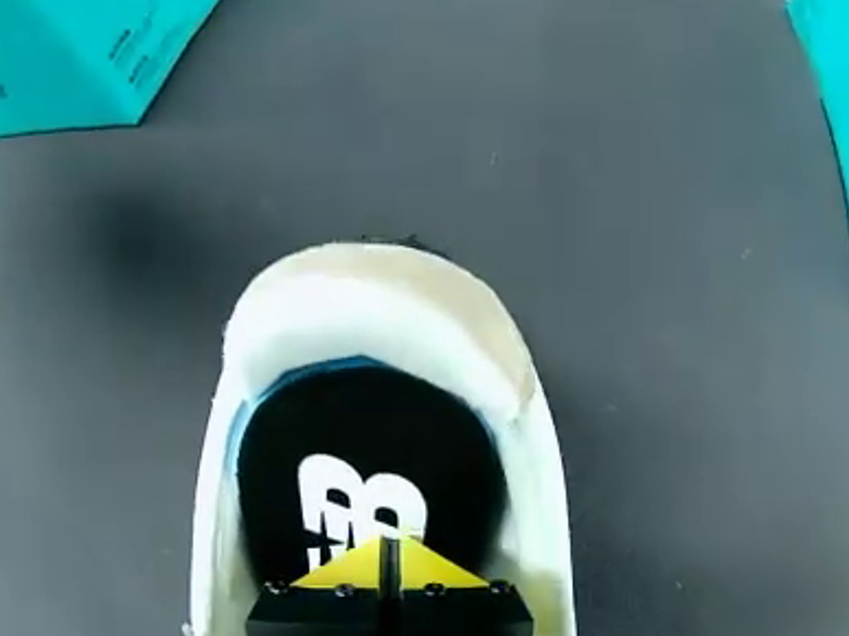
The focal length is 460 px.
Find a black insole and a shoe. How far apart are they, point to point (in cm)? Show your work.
Black insole: at (374, 419), depth ~ 9.2 cm
Shoe: at (310, 466), depth ~ 9.8 cm
Difference in the image plane ~ 1.8 cm
Depth difference = 9.8 - 9.2 = 0.6 cm
Straight-line distance = sqrt(difference in the image plane**2 + depth difference**2) = sqrt(1.8**2 + 0.6**2) = 1.9 cm
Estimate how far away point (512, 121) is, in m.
0.186
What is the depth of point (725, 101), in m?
0.181
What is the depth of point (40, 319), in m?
0.194
